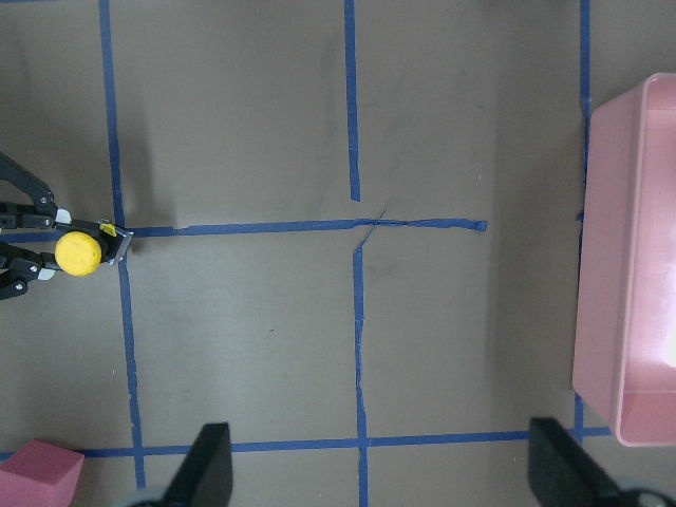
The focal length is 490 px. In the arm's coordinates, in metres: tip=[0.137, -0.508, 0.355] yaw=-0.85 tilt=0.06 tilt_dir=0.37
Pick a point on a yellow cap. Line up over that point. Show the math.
Yellow cap: pixel (78, 250)
Going straight down, the gripper lands at: (347, 295)
Error right in the image ≈ -0.229 m
Error up in the image ≈ 0.056 m
Image right, in the arm's axes = (cos(yaw), sin(yaw)) = (cos(-0.85), sin(-0.85)) = (0.660, -0.751)
Image up, in the arm's axes = (-sin(yaw), cos(yaw)) = (0.751, 0.660)
Move = error right × image right + error up × image up = -0.229 × (0.660, -0.751) + 0.056 × (0.751, 0.660) = (-0.109, 0.209) m
Goal = tip + move = (0.137, -0.508) + (-0.109, 0.209) = (0.028, -0.299) m
Length of the move = √((-0.109)² + 0.209²) = 0.236 m
Lined up before moving (within 0.02 m)? 0.236 ≥ 0.02, so no
